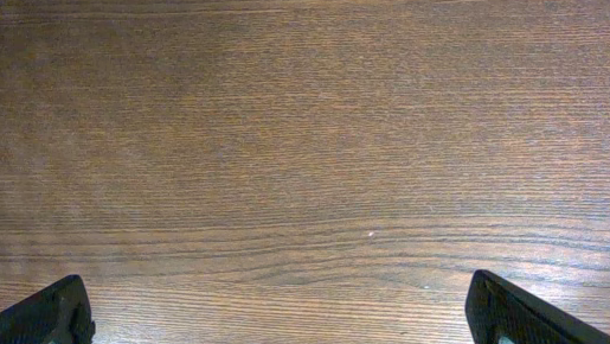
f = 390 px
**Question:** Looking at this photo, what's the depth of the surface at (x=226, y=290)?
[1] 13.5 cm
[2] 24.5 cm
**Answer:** [2]

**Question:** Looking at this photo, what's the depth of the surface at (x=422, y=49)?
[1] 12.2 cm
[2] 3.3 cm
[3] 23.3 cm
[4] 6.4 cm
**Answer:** [3]

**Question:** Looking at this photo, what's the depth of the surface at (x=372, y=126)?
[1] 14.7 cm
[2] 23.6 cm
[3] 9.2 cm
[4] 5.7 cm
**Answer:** [2]

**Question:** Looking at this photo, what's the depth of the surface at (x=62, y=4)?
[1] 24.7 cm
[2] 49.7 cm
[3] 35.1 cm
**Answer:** [1]

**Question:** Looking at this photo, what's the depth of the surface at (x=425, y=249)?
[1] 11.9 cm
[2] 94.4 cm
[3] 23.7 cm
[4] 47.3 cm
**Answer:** [3]

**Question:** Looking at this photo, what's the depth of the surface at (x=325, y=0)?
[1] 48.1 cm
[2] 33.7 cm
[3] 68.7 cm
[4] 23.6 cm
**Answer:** [4]

